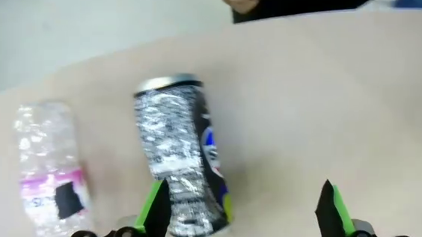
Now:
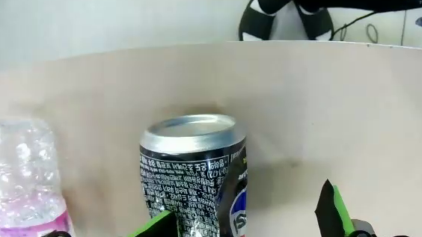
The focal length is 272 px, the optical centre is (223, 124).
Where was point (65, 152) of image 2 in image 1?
[80, 131]
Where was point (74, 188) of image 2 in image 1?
[88, 159]
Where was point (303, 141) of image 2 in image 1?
[254, 94]
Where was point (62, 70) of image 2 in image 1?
[77, 72]
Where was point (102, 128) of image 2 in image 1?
[107, 107]
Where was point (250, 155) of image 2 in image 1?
[216, 110]
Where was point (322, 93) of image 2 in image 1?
[261, 57]
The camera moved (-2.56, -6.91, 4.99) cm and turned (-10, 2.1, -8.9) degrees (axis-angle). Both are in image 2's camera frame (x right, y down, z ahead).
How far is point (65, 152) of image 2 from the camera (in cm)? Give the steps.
In image 1: (80, 131)
Lens distortion: too large to triangulate
Estimated depth ≈ 15.7 cm
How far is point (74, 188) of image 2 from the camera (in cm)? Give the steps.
In image 1: (88, 159)
Lens distortion: too large to triangulate
Estimated depth ≈ 16.3 cm
